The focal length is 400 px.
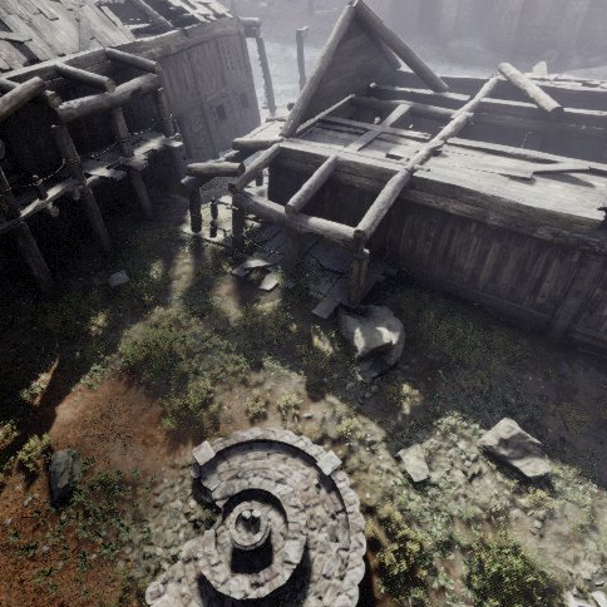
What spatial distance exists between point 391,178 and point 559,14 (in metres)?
30.0

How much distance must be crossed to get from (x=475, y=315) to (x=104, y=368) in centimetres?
1061

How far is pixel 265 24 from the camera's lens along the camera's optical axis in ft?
138

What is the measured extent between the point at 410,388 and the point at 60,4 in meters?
19.6

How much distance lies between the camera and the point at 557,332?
11.0 meters

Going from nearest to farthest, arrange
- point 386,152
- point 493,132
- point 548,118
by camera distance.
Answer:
point 386,152
point 548,118
point 493,132

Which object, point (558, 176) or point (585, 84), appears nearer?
point (558, 176)

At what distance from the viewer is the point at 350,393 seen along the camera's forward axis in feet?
33.9

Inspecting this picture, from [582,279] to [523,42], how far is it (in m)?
31.2

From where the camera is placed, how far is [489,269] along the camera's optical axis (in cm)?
1119

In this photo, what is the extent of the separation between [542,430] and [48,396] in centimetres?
1211

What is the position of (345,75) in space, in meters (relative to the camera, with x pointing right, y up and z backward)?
(1.56, 8.68, -14.82)

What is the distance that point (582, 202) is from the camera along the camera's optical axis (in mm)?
9675

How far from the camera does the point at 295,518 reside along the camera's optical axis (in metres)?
7.65

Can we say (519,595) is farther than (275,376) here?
No

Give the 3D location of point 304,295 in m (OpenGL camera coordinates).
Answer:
(-0.02, 0.28, -12.23)

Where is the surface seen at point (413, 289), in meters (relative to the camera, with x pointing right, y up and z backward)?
(3.30, 0.48, -12.39)

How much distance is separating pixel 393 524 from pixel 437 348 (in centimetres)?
465

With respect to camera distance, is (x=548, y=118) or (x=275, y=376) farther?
(x=548, y=118)

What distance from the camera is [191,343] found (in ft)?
36.5

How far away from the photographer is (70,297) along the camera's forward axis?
1299 cm

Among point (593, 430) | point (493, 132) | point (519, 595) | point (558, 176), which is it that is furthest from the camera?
point (493, 132)

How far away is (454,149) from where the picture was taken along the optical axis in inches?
471
